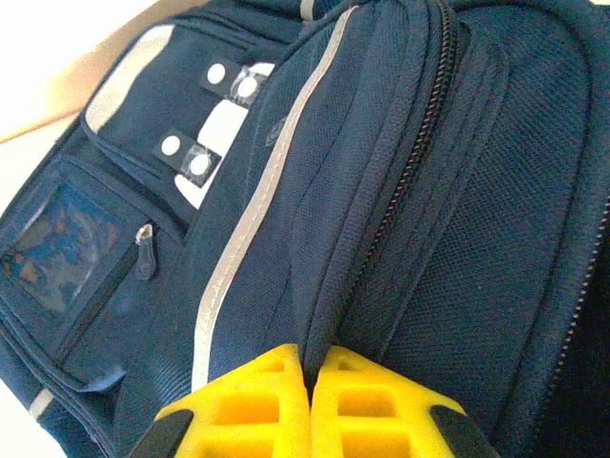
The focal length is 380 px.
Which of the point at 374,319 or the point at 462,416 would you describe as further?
the point at 374,319

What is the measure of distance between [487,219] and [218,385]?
0.069 m

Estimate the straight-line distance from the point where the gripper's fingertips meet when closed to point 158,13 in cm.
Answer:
34.2

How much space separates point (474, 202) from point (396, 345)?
0.123 feet

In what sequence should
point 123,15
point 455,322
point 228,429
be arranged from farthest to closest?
point 123,15 → point 455,322 → point 228,429

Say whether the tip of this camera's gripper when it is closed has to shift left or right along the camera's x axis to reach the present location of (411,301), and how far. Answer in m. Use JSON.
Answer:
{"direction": "right", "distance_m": 0.023}

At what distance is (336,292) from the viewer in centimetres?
7.8

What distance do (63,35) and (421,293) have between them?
14.72 inches

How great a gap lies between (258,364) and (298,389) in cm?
1.4

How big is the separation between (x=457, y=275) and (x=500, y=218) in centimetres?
1.7

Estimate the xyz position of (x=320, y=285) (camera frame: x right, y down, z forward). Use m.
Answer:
(0.003, 0.012, 0.080)

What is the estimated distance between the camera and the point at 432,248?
0.086m

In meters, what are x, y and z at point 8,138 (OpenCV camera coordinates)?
(-0.310, -0.093, 0.386)

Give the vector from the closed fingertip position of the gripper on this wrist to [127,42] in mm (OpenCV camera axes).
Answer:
(-164, -204, 245)

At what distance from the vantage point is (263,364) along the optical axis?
8.1 cm

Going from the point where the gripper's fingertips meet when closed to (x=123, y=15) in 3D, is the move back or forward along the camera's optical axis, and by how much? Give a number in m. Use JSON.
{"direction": "forward", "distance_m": 0.223}

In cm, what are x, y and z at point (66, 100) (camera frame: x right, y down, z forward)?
(-24.2, -12.9, 37.5)

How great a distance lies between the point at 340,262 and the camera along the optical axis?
0.259 ft

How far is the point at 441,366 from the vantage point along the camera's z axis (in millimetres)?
82

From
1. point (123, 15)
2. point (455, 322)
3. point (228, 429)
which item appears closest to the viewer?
point (228, 429)

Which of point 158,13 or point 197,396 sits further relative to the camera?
point 158,13

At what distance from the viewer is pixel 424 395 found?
2.64 inches

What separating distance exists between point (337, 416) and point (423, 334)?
0.105ft

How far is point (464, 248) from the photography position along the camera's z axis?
0.086 meters

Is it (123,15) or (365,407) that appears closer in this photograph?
(365,407)

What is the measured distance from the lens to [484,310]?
82mm

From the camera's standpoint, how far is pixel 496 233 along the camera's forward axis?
8.5 centimetres
